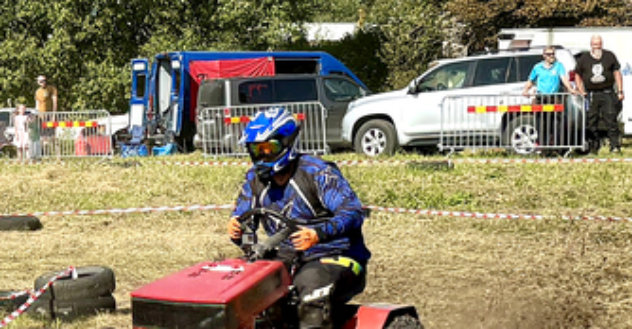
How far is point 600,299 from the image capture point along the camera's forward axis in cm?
998

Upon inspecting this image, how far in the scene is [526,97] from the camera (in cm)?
2034

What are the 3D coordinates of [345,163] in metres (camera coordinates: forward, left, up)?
(19.31, -0.44, 0.01)

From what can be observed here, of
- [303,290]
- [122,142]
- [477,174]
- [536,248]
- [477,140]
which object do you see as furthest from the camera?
[122,142]

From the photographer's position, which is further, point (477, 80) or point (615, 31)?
point (615, 31)

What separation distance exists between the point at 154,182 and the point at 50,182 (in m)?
1.82

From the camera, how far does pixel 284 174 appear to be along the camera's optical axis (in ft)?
22.1

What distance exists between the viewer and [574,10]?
3752 centimetres

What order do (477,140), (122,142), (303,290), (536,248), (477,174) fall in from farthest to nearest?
(122,142)
(477,140)
(477,174)
(536,248)
(303,290)

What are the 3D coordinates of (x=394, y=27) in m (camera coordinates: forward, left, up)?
(45.37, -2.74, 4.80)

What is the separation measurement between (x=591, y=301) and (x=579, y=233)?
3.71m

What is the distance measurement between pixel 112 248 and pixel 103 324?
4.51 meters

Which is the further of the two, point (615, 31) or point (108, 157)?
point (615, 31)

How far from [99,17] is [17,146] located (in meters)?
12.2

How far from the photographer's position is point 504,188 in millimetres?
16352

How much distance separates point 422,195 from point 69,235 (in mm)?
4474

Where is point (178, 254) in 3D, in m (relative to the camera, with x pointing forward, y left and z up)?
(12.99, 1.40, -0.92)

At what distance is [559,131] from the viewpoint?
20148mm

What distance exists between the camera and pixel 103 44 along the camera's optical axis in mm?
38212

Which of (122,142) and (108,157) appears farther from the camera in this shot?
(122,142)

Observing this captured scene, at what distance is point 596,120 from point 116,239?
9.14 m

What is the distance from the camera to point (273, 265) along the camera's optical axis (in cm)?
628

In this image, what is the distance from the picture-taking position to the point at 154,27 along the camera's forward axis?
125 ft
